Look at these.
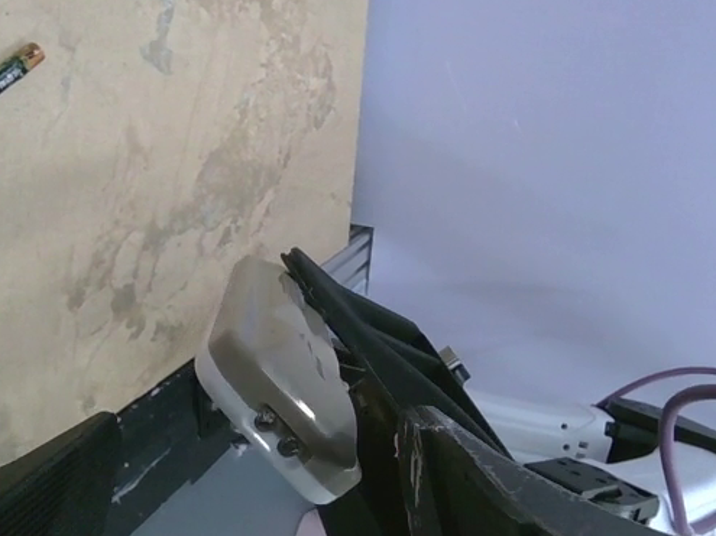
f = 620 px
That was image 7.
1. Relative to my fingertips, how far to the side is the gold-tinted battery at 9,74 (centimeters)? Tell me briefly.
Roughly 13.6 centimeters left for the gold-tinted battery at 9,74.
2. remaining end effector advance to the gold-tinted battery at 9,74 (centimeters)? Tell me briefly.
Approx. 21.3 centimeters.
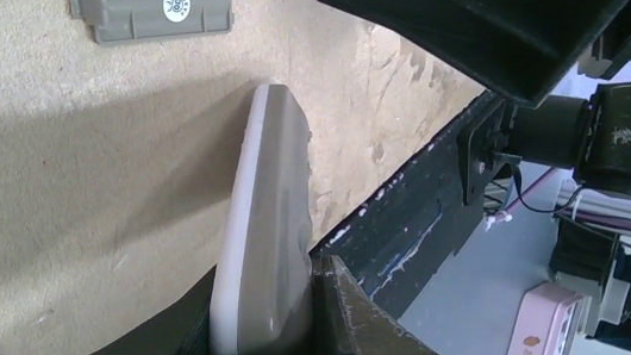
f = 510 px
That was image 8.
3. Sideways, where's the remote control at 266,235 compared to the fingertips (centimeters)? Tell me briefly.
0.2 centimeters left, more or less.
